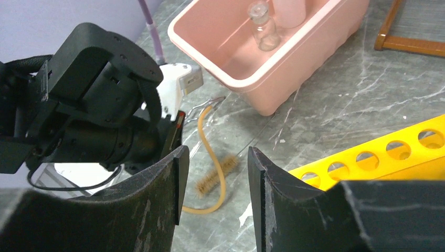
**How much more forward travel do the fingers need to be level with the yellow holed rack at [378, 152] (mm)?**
52 millimetres or so.

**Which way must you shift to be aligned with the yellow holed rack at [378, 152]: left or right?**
Pretty sure it's right.

